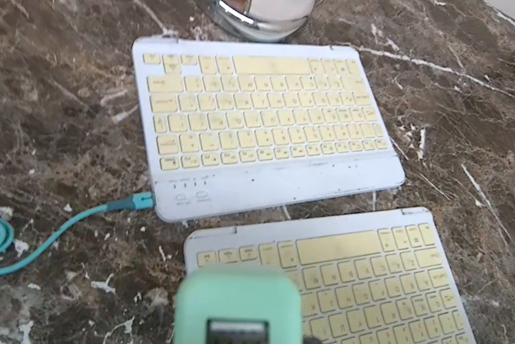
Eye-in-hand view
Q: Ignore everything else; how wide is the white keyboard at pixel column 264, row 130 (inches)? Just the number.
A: 5.7
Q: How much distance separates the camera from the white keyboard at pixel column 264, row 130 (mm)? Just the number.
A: 358
